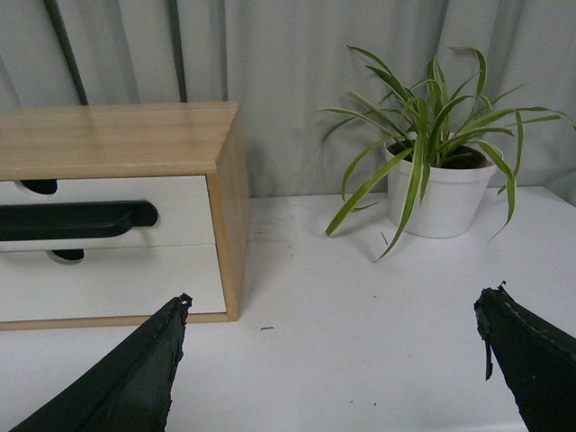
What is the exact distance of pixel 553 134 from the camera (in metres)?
0.654

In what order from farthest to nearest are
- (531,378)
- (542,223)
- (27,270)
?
(542,223) → (27,270) → (531,378)

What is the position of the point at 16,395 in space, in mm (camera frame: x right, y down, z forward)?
(-273, 177, 358)

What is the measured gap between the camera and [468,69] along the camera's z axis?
0.574 m

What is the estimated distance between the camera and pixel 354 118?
613mm

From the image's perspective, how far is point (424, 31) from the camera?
1.854 feet

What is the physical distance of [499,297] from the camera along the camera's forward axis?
0.092 meters

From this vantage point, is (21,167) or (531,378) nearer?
(531,378)

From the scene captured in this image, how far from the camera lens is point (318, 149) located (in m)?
0.656

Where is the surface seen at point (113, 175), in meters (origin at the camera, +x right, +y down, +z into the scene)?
(-0.160, -0.042, 0.327)

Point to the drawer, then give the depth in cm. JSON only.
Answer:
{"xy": [180, 203], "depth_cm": 34.6}

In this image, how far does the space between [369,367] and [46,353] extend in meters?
0.359

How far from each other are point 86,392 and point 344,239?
0.535m

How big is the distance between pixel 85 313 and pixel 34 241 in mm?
107

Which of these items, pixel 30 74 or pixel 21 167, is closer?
pixel 21 167

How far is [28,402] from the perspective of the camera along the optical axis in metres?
0.351

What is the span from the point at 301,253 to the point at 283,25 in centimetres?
34.9

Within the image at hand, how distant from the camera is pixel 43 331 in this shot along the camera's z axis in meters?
0.425
